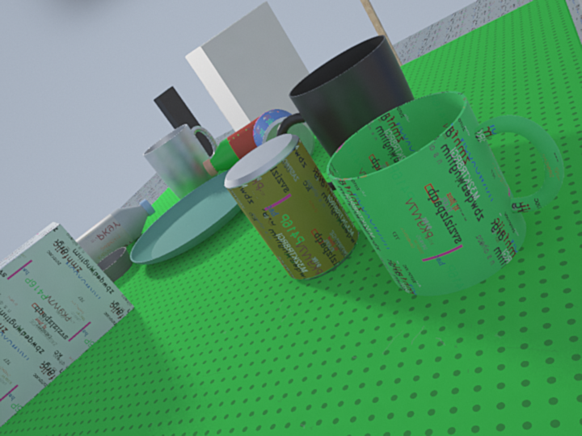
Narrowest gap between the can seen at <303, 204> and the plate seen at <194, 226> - 188 millimetres
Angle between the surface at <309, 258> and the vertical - 0 deg
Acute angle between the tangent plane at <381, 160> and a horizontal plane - 90 deg
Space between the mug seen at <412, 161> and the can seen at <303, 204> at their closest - 47 millimetres
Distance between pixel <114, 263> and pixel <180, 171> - 227 millimetres
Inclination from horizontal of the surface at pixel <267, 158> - 1 deg
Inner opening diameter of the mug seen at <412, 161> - 95 millimetres
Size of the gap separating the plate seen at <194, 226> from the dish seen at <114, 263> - 14 millimetres
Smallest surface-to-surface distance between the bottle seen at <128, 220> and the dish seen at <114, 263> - 45 millimetres
